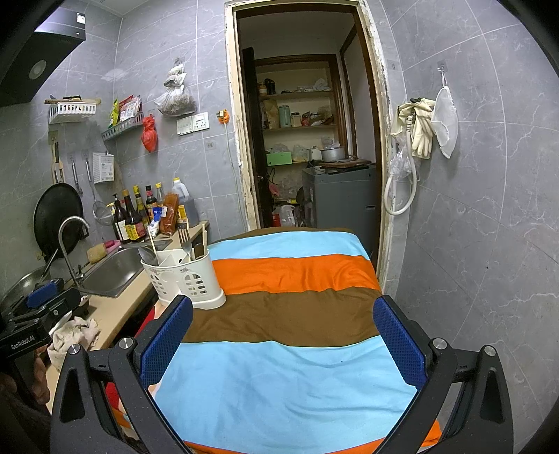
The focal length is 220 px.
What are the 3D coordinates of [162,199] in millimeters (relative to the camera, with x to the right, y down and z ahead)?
(-630, -190, 1009)

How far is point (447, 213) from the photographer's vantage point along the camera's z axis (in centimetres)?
66.7

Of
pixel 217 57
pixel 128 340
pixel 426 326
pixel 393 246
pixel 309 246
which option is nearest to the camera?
pixel 128 340

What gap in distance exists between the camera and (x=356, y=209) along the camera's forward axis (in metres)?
1.414

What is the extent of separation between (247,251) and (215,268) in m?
0.118

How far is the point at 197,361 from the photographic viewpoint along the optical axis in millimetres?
306

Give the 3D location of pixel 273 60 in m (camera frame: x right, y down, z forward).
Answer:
(-0.085, -1.798, 1.665)

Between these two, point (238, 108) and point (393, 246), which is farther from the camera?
point (393, 246)

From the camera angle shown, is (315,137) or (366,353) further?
(315,137)

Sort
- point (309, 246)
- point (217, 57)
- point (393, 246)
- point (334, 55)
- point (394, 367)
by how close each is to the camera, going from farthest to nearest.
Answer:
point (334, 55)
point (393, 246)
point (217, 57)
point (309, 246)
point (394, 367)

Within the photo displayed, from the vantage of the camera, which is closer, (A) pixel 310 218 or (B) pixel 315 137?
(A) pixel 310 218

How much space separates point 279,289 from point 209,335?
20.0 centimetres

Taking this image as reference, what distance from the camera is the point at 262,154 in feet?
5.917

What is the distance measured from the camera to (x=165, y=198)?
95.8cm

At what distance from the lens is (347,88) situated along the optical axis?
5.475ft

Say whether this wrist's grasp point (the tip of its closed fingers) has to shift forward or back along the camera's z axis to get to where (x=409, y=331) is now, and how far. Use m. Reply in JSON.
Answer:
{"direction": "back", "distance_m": 0.057}

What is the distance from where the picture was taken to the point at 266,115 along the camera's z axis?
77.53 inches

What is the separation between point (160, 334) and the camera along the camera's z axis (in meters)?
0.074

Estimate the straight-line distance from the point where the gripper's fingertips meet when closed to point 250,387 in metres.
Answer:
0.236

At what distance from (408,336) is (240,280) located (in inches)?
19.65

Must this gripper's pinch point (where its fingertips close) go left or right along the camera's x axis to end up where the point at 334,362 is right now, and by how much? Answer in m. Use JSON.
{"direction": "right", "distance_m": 0.083}

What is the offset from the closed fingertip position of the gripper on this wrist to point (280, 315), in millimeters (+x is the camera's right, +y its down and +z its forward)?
(-4, 123, 279)

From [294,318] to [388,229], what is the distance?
0.890 meters

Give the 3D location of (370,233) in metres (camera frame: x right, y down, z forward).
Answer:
(0.657, -0.014, 1.492)

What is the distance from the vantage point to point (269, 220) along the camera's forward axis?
74.96 inches

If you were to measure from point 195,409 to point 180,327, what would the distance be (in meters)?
0.256

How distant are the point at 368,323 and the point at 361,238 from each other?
1.232 m
